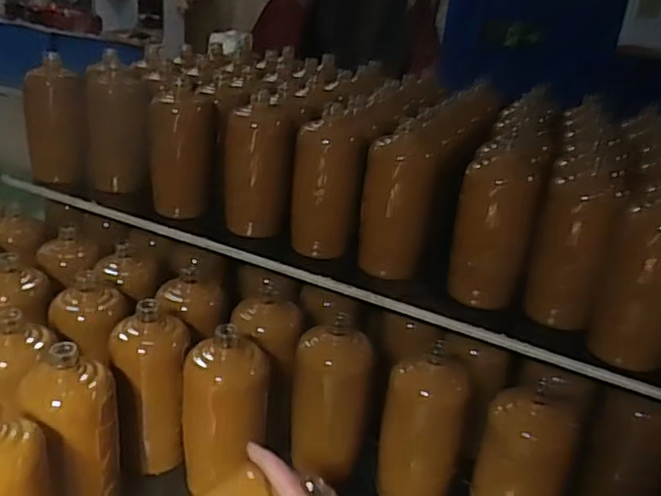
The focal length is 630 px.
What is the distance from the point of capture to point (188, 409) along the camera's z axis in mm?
634

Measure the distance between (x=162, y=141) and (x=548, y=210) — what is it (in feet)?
1.659

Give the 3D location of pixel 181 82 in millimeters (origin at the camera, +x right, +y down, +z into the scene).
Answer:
(-198, -219, 835)

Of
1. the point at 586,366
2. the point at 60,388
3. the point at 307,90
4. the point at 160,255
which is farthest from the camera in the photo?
the point at 307,90

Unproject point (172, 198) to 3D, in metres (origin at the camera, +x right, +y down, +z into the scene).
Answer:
(-0.222, -0.069, 0.888)

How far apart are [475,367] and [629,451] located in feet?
0.638

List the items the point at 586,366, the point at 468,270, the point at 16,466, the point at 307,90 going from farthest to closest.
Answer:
the point at 307,90
the point at 468,270
the point at 586,366
the point at 16,466

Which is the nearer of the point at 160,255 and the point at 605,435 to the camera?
the point at 605,435

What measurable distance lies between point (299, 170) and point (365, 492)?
38.5 centimetres

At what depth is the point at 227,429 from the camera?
636 mm

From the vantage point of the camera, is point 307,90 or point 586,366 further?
point 307,90

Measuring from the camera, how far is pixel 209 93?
3.073 ft

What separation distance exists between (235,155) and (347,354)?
32.4 centimetres

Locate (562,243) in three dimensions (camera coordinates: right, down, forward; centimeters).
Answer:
(25.2, -0.5, 68.7)

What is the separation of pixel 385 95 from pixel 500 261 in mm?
342

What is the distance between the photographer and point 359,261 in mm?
796

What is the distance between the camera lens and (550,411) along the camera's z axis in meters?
0.577

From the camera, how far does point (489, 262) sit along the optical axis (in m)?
0.720

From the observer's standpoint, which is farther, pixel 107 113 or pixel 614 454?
pixel 107 113

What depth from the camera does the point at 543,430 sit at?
0.584 metres

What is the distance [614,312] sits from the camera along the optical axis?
652mm

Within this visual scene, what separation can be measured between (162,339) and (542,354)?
1.309 feet

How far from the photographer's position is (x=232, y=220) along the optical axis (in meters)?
0.861
